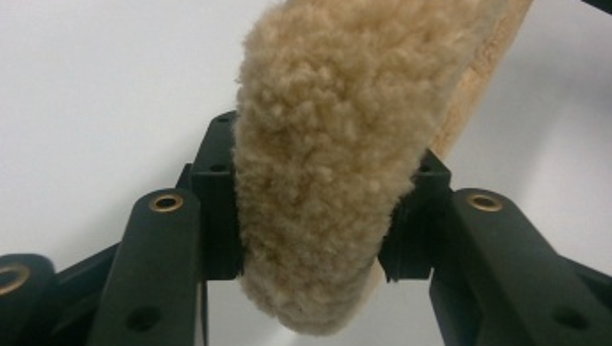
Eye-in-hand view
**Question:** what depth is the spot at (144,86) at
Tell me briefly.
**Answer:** Estimated at 23.0 cm.

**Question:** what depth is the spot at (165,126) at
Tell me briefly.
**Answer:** Estimated at 21.6 cm.

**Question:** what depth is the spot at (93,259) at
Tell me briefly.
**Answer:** Estimated at 6.9 cm.

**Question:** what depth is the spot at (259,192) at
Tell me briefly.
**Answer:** Estimated at 8.2 cm.

